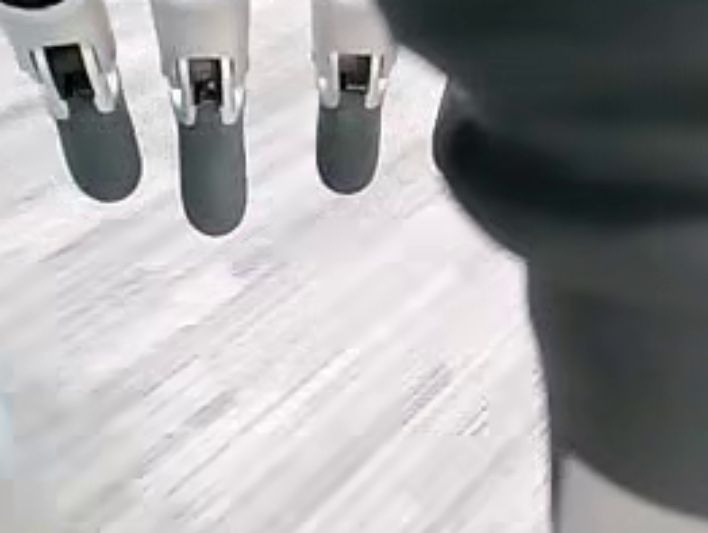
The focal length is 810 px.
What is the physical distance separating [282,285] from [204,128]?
1.476ft

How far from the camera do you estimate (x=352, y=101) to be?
155 millimetres

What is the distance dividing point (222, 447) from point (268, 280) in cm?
13.5

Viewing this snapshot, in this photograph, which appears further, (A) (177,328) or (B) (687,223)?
(A) (177,328)

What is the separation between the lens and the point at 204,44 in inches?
6.05

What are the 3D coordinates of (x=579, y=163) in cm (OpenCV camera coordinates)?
(1.4, -0.6, 5.4)

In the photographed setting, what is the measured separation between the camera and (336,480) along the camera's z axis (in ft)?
2.066

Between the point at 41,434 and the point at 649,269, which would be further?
the point at 41,434

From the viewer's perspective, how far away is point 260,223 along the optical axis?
63.7 cm

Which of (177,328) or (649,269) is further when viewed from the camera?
(177,328)

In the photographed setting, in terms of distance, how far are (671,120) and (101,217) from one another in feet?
1.776

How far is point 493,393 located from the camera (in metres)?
0.759

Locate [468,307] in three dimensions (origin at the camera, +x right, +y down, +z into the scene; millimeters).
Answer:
(103, 38, 761)

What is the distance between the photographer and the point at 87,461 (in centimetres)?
51.2

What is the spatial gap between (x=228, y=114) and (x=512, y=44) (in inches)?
5.49

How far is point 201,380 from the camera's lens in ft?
1.891

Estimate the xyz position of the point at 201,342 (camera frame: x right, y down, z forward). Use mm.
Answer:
(-112, 55, 583)

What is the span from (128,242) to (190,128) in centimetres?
39.3

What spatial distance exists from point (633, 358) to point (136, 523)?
0.521 m

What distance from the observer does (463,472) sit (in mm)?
715

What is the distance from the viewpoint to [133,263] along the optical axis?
0.563 meters
